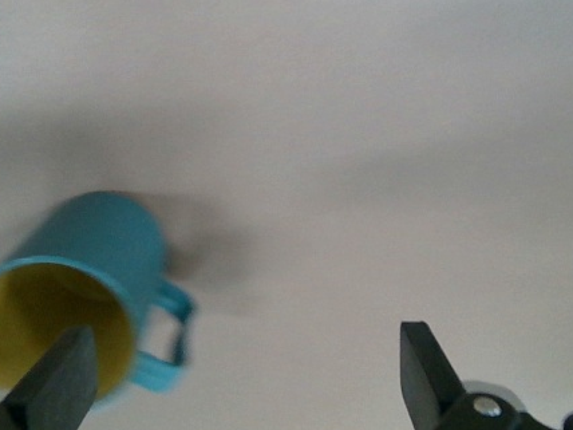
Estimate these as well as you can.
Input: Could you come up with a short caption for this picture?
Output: A blue mug with a yellow inside lies on its side on a pale surface near a robot gripper.
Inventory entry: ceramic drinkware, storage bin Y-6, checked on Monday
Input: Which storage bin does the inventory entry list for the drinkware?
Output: The entry lists storage bin Y-6.
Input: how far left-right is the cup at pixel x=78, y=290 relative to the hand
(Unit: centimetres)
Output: Left: 10.6 cm.
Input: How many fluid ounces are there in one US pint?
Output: There are 16 US fluid ounces in one US pint.
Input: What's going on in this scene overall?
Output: A blue mug with a yellow interior is tipped on its side at the left, on a plain, pale surface with soft shadows. Two dark gripper fingers reach in from the bottom of the view, one of them overlapping the mug's opening. The rest of the surface looks empty.
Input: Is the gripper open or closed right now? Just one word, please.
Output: Open
